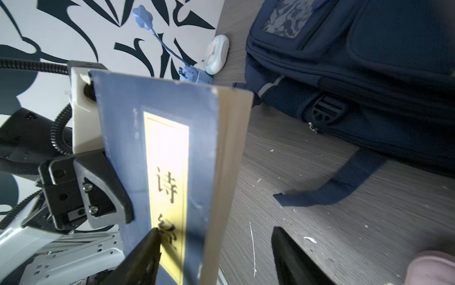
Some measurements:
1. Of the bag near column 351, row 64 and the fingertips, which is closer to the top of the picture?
the bag near column 351, row 64
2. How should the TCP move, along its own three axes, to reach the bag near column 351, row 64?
143 mm right, then 82 mm up, then 122 mm forward
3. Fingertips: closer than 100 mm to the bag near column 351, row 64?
no
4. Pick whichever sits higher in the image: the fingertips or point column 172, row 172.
point column 172, row 172
